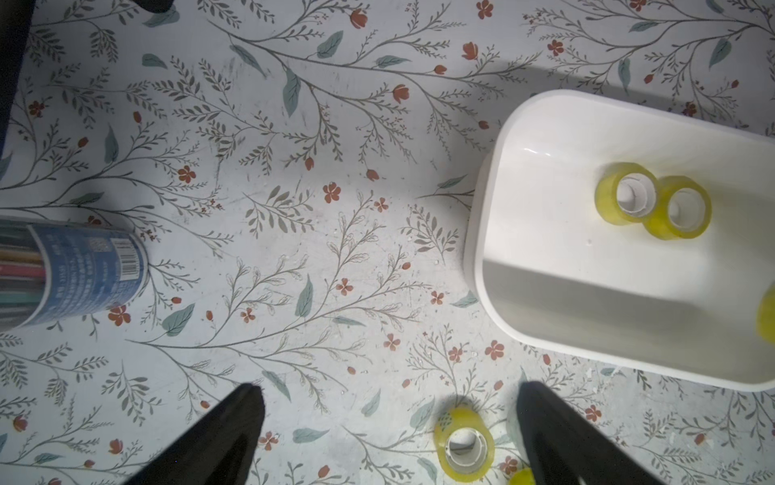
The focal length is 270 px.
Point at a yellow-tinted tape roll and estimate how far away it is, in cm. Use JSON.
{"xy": [466, 465], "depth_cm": 23.2}
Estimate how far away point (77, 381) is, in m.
0.235
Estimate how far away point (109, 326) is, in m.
0.237
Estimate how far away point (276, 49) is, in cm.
24.7
